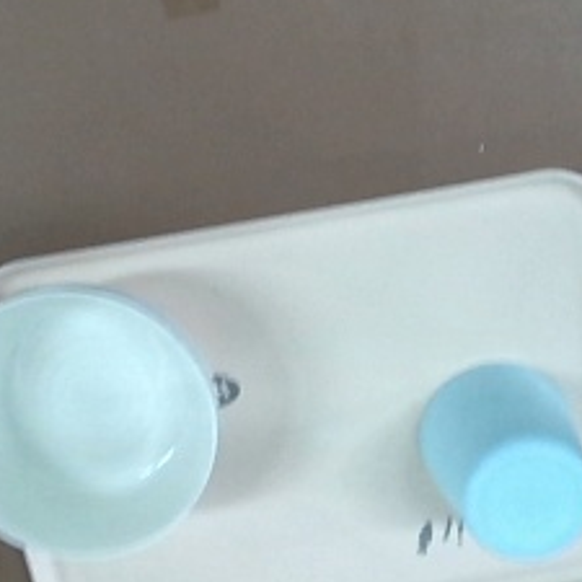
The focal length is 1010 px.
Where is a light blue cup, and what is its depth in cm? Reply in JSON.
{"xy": [500, 448], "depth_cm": 41.1}
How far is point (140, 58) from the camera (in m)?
0.438
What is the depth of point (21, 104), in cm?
44.0
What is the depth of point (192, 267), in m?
0.464
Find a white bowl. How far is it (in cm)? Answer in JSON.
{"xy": [71, 399], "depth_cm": 46.2}
